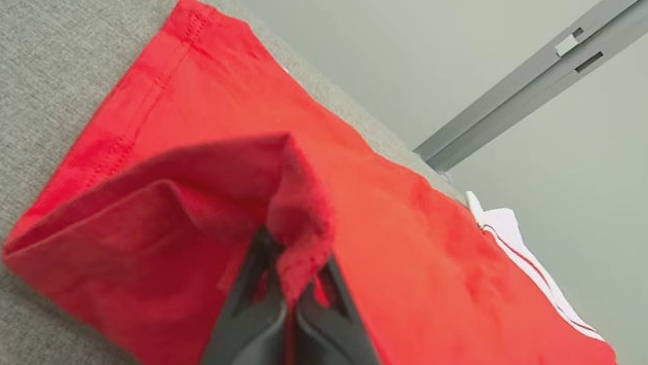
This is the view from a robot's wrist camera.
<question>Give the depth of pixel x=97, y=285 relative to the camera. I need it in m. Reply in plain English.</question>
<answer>The distance from the camera to pixel x=97, y=285 is 0.135 meters.</answer>
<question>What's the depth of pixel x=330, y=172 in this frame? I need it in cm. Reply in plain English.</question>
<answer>From the lens, pixel x=330, y=172 is about 26.8 centimeters away.</answer>
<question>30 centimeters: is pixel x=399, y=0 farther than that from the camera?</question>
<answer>Yes</answer>
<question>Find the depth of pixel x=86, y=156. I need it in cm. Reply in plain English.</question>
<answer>Measured from the camera, pixel x=86, y=156 is 16.5 centimeters away.</answer>
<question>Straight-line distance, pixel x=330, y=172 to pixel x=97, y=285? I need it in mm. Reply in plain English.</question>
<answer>A string stretched from pixel x=330, y=172 to pixel x=97, y=285 would measure 153 millimeters.</answer>
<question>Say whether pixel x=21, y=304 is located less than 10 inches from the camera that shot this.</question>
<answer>Yes</answer>
